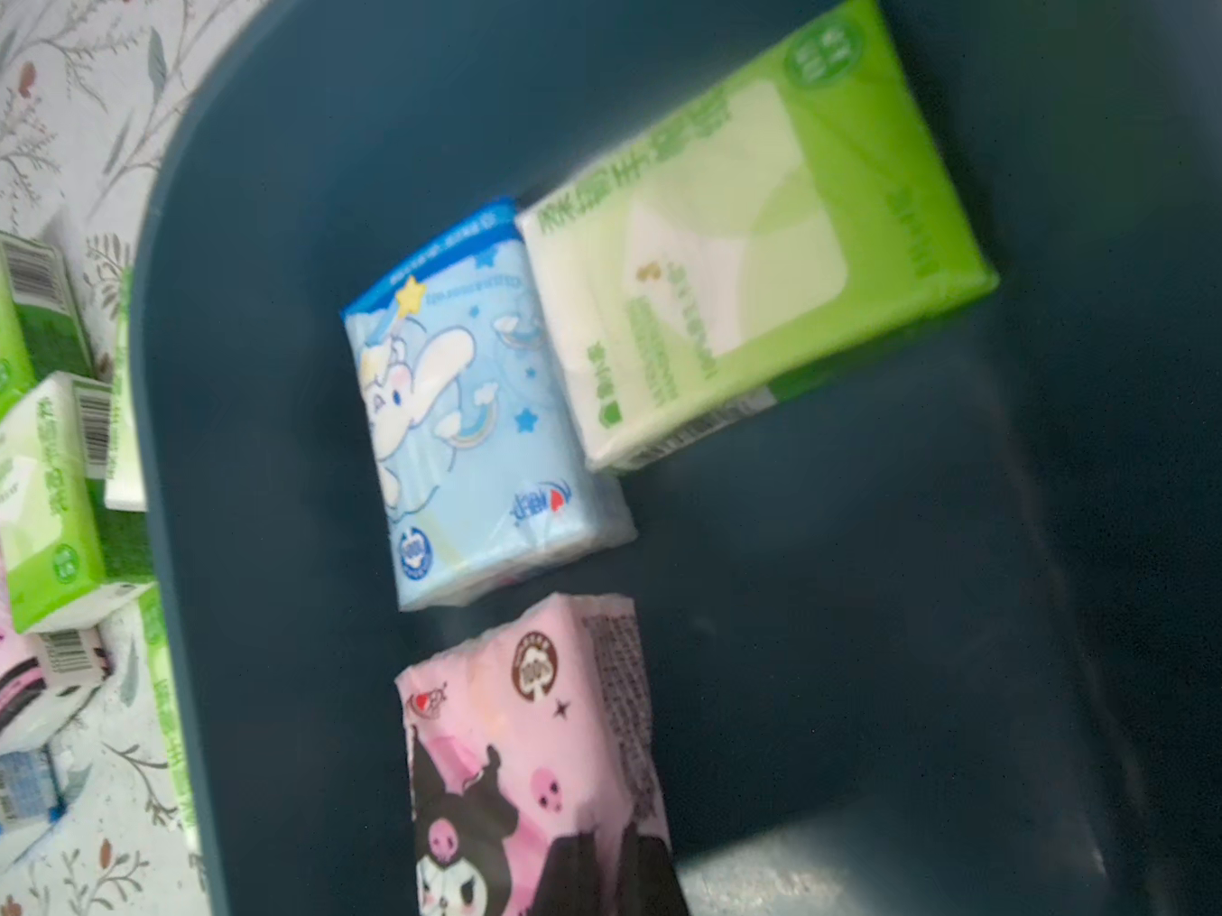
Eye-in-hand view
Query: A robot must reject the incorrect claim about distance to the camera. Which does it reject: the light blue pack at (497, 505) is nearer or the green pack at (4, 318) is nearer?
Result: the green pack is nearer
Query: Which is horizontally closer to the image's right edge, the green-and-white pack at (762, 235) or the light blue pack at (497, 505)?
Result: the green-and-white pack
Query: Suppose a toy car drives from the green pack at (4, 318) straight to the photo's left side. Does it have to cross the middle of the photo?
Result: no
Query: Sweeping sideways from the photo's centre, which direction gets you to the green pack at (4, 318) before you hit the edge, right or left?
Result: left
Query: If you subtract the horizontal image position of the green-and-white pack at (762, 235) from that of the light blue pack at (497, 505), measured from the left edge, is the result positive?
Result: no
Query: Trimming the picture strip by strip from its top, does the green-and-white pack at (762, 235) survive longer than the light blue pack at (497, 505)?
Result: no
